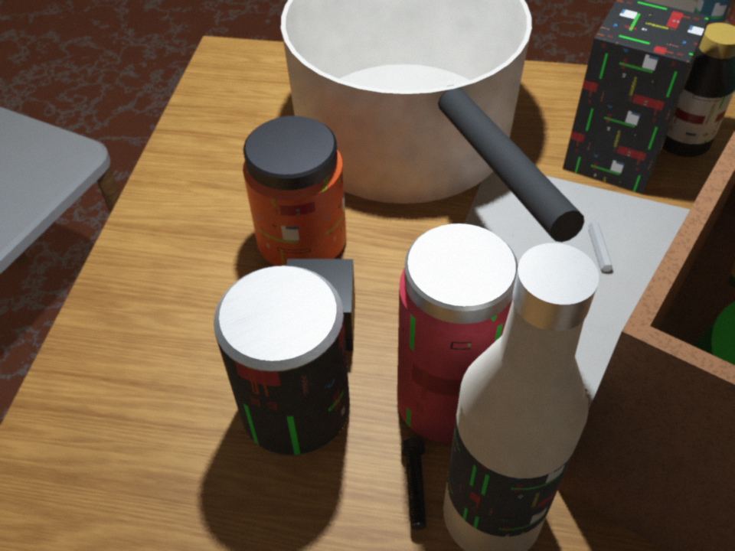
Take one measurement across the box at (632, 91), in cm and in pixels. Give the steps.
True size ~ 7.1 cm
Opposite edges: (585, 74), (676, 107)
Size in the image = sqrt((676 - 585)**2 + (107 - 74)**2) = 97 px
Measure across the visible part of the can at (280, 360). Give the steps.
True size ~ 7.1 cm
Opposite edges: (224, 365), (346, 356)
Size in the image = sqrt((346 - 224)**2 + (365 - 356)**2) = 122 px
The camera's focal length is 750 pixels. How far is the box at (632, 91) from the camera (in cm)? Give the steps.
Depth = focal length * true size / size in the image = 750 * 7.1 / 97 = 54.9 cm
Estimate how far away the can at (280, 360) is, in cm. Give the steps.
Depth = focal length * true size / size in the image = 750 * 7.1 / 122 = 43.6 cm
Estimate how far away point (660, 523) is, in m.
0.430
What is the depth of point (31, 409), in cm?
51.5
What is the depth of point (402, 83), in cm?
73.2
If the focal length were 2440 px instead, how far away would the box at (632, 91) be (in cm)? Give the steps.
Depth = focal length * true size / size in the image = 2440 * 7.1 / 97 = 178.6 cm
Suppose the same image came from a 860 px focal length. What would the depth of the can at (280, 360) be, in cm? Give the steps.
Depth = focal length * true size / size in the image = 860 * 7.1 / 122 = 50.0 cm
